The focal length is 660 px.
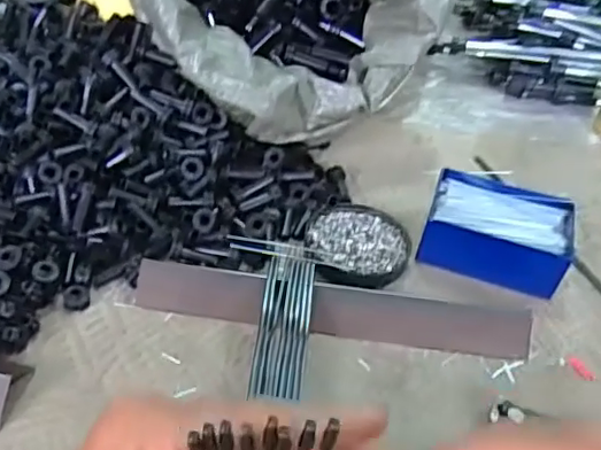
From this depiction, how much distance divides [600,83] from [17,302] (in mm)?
660

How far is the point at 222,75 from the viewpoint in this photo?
560 mm

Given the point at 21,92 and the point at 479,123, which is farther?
the point at 479,123

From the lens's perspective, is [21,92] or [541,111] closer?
[21,92]

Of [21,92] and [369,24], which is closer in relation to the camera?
[21,92]

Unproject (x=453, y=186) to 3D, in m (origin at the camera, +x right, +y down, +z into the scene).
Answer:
(0.127, -0.032, 0.577)

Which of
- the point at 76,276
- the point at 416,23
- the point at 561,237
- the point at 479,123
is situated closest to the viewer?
the point at 76,276

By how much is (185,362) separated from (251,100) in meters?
0.232

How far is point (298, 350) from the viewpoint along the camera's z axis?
0.454m

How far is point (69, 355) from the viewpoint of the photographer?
0.442 m

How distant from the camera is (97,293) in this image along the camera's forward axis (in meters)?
0.488

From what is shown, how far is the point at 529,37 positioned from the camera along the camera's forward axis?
2.715ft

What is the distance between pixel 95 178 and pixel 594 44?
602 mm

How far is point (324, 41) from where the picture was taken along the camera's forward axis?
70.0 cm

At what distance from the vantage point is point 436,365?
0.473 metres

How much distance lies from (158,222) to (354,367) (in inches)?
7.37

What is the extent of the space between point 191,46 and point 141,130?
0.082m

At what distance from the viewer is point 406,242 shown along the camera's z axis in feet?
1.831

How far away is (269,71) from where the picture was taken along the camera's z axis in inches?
23.28

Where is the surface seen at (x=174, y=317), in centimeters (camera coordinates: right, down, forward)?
(-9.3, 6.8, 47.9)

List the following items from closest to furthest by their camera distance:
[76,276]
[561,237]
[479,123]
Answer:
[76,276], [561,237], [479,123]

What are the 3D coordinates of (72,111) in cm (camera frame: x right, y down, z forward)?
(-19.1, -9.5, 54.4)

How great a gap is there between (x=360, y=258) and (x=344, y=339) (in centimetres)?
8.3
